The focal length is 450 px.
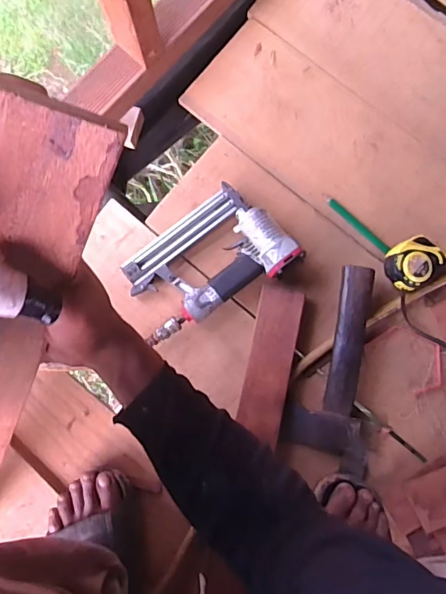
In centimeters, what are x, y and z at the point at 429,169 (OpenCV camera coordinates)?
(33.5, -20.6, 73.4)

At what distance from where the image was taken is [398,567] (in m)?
0.270

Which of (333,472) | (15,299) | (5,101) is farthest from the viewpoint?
(333,472)

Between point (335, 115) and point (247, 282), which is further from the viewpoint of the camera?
point (335, 115)

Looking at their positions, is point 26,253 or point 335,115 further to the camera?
point 335,115

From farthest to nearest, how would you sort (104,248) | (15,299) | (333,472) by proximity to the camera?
1. (104,248)
2. (333,472)
3. (15,299)

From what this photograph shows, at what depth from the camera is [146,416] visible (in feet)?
1.192

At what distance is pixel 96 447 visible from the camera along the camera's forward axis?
681mm

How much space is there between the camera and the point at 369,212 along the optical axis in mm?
725

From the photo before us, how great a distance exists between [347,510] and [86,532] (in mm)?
351

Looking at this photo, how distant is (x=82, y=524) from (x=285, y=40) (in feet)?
2.648

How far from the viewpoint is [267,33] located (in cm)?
76.6

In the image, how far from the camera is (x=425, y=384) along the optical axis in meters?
0.675

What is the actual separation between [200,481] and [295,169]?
1.733 feet

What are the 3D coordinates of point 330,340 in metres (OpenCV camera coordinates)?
(0.158, 0.064, 0.663)

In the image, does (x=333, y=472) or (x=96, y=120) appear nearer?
(x=96, y=120)

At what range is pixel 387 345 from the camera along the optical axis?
68.1cm

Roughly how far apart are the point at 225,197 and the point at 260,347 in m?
0.234

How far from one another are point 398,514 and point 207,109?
0.679 m

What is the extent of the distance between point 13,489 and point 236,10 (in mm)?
856

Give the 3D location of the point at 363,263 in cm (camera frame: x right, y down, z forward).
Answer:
(21.5, -5.1, 69.7)

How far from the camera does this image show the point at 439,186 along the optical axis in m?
0.726

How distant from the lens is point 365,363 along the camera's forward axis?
0.687 m
